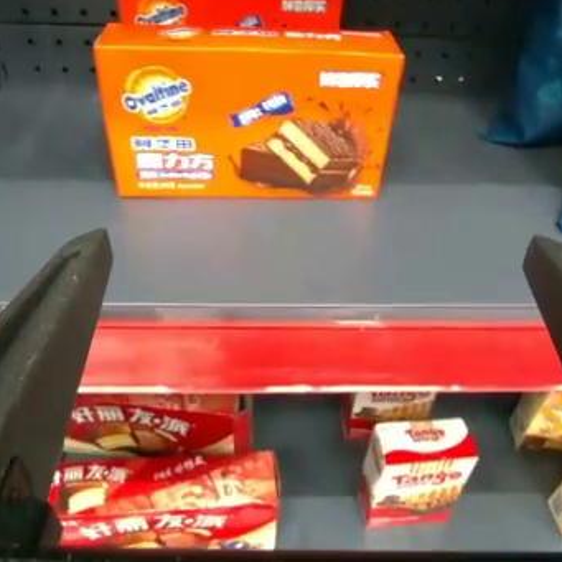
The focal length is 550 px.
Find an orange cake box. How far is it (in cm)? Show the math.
Location: (248, 111)
Edges: (103, 109), (391, 117)
Apparent span = √((391 - 103)² + (117 - 109)²) = 288 px
Physical span ≈ 16.8 cm
Depth = focal length × physical span / apparent span = 550 × 16.8 / 288 = 32.1 cm
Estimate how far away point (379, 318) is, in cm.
29.5
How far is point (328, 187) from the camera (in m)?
0.358
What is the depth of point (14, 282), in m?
0.291
